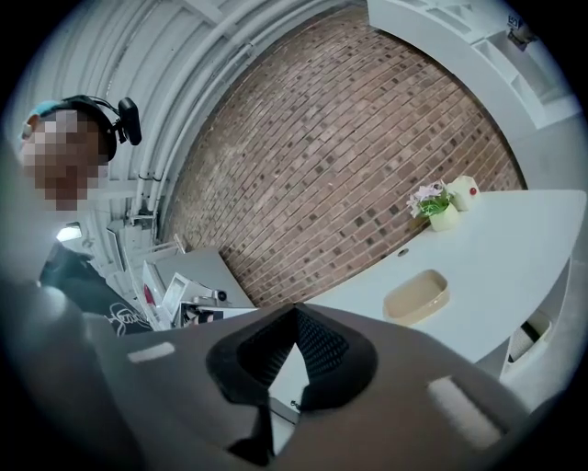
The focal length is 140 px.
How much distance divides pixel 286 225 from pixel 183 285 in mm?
684

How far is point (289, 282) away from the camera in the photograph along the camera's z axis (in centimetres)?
90.4

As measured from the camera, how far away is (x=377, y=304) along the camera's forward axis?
394 millimetres

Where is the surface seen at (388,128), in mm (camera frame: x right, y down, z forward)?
(478, -543, 514)

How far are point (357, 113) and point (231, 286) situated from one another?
1.37 metres

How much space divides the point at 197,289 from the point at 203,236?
1244 mm

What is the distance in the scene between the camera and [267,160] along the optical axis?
0.80 metres

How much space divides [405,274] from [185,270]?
1171mm

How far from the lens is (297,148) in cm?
72.0

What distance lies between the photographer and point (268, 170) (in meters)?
0.81

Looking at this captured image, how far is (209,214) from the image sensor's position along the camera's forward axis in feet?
3.64

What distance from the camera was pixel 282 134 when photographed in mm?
734

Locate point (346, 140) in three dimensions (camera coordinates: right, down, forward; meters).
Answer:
(0.277, -0.496, 0.610)

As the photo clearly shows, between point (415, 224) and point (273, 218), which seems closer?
point (415, 224)

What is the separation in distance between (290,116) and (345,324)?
1.00m

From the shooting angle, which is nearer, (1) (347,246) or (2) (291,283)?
(1) (347,246)

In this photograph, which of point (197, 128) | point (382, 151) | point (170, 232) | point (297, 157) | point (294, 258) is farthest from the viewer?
point (170, 232)

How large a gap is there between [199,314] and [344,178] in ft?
2.48

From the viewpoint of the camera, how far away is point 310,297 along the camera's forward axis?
862 mm

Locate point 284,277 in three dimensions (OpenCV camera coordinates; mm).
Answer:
(-62, 282, 913)

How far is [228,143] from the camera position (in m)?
0.90

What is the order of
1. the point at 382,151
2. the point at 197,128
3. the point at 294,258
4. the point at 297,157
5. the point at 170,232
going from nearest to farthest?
the point at 382,151, the point at 297,157, the point at 294,258, the point at 197,128, the point at 170,232
